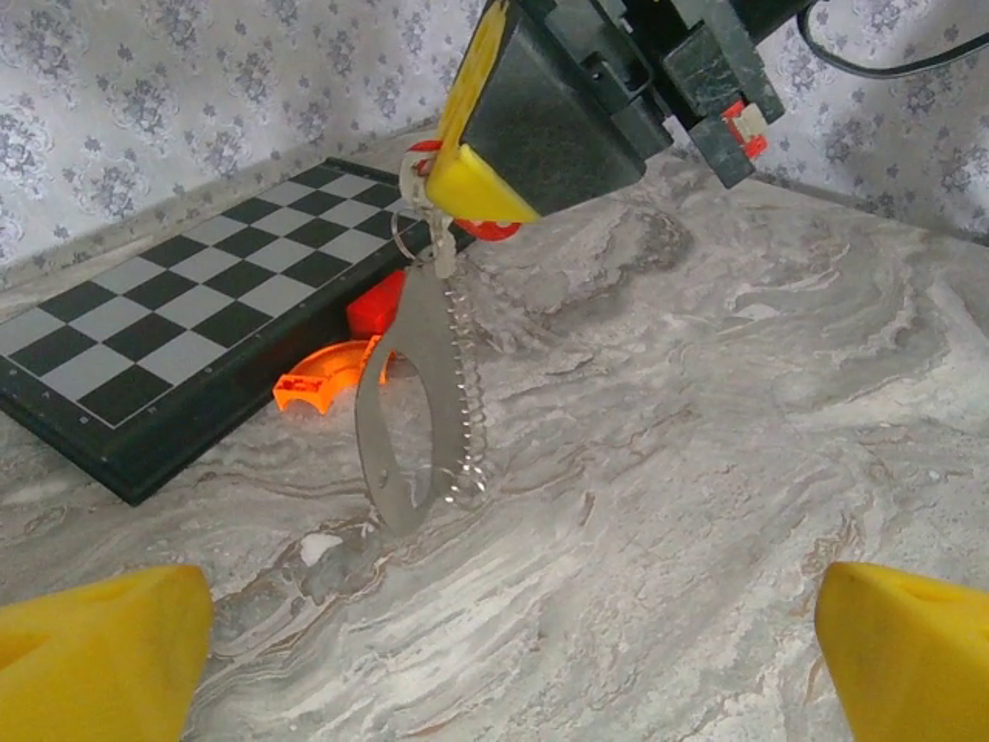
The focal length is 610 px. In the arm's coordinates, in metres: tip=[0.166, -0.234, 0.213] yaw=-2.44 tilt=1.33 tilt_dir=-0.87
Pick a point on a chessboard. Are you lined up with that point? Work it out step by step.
Chessboard: at (132, 370)
Where the gripper would land if it went straight down: below the picture
Error right in the picture ≈ -0.234 m
Error up in the picture ≈ 0.238 m
Picture right, in the arm's axes = (cos(yaw), sin(yaw)) = (cos(-2.44), sin(-2.44)) = (-0.764, -0.645)
Picture up, in the arm's axes = (-sin(yaw), cos(yaw)) = (0.645, -0.764)
Move = error right · picture right + error up · picture up = -0.234 · (-0.764, -0.645) + 0.238 · (0.645, -0.764) = (0.332, -0.031) m
Target = tip + move = (0.166, -0.234) + (0.332, -0.031) = (0.498, -0.265) m
Distance to move = √(0.332² + (-0.031)²) = 0.333 m
Lined up (within 0.02 m)? 0.333 ≥ 0.02, so no
